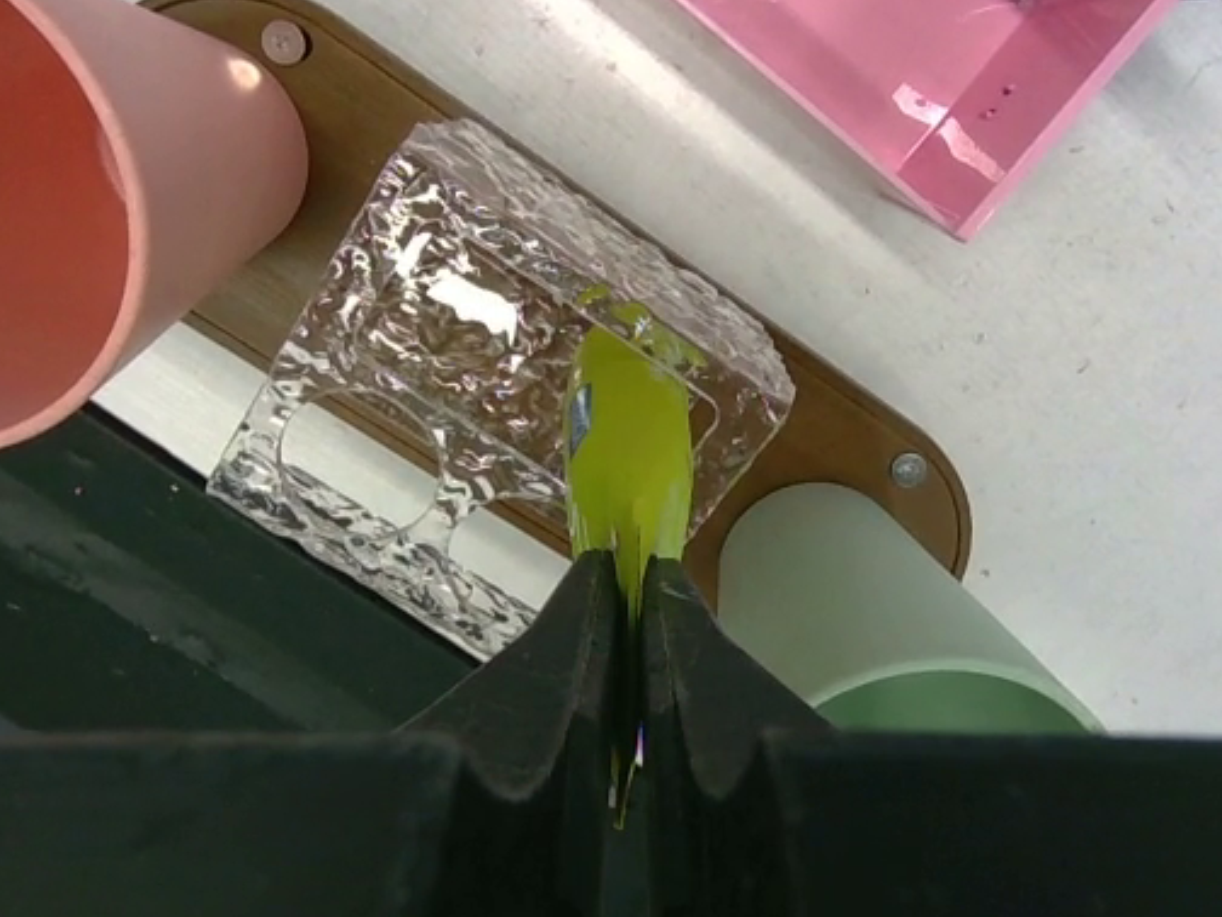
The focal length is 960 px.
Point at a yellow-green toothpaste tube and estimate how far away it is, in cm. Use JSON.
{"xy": [629, 459], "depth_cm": 15.7}
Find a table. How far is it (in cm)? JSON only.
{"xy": [190, 653], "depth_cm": 35.8}
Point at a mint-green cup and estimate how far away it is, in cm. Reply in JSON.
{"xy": [905, 629], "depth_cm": 19.6}
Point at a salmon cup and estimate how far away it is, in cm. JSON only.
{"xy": [44, 217], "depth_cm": 23.8}
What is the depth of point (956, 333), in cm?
31.7
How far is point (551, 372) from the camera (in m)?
0.21
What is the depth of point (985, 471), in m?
0.34
